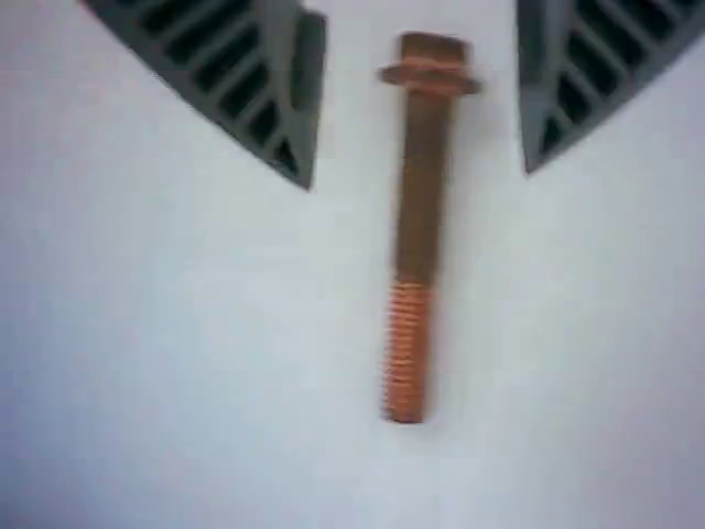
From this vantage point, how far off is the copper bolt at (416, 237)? 208 mm.
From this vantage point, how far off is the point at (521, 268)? 209 mm.
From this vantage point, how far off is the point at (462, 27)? 211 mm.
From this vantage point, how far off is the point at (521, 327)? 209 mm.
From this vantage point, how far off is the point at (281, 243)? 220 mm.
